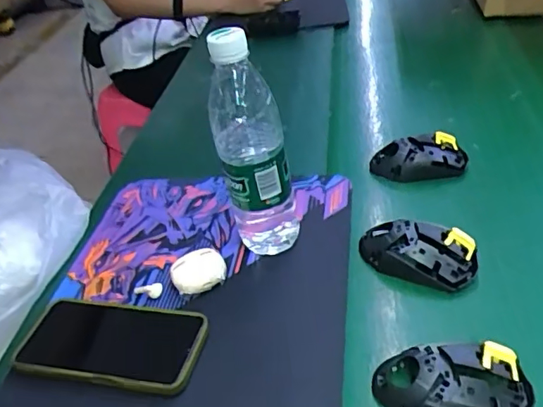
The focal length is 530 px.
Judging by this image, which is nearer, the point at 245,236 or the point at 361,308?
the point at 361,308

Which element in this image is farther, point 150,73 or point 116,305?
point 150,73

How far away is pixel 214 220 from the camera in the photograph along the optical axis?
605mm

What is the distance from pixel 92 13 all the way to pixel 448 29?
2.655ft

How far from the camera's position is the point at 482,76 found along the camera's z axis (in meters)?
0.880

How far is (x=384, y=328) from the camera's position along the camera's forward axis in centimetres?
47.3

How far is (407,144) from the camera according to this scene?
64.9 cm

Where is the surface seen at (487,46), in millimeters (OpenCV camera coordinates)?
(397, -288, 962)

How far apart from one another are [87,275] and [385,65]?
603 millimetres

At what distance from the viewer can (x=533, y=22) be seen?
0.976 metres

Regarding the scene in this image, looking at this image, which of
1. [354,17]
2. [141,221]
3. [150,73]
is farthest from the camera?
[150,73]

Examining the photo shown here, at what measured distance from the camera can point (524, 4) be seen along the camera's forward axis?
1.103 meters

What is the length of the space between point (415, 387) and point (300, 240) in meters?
0.219

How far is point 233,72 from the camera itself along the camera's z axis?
1.479 feet

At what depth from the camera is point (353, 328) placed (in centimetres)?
48.2

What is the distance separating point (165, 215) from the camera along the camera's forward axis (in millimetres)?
634

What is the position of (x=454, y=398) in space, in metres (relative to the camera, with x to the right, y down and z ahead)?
(0.136, 0.145, 0.389)

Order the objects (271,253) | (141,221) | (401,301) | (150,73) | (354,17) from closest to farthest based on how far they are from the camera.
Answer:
(401,301) → (271,253) → (141,221) → (354,17) → (150,73)

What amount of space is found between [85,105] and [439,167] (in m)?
2.368

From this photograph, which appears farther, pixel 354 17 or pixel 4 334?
pixel 354 17

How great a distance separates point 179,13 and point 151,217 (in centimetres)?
65.5

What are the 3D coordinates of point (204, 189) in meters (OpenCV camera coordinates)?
(-0.083, -0.017, 0.664)

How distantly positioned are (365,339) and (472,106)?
49.4 centimetres
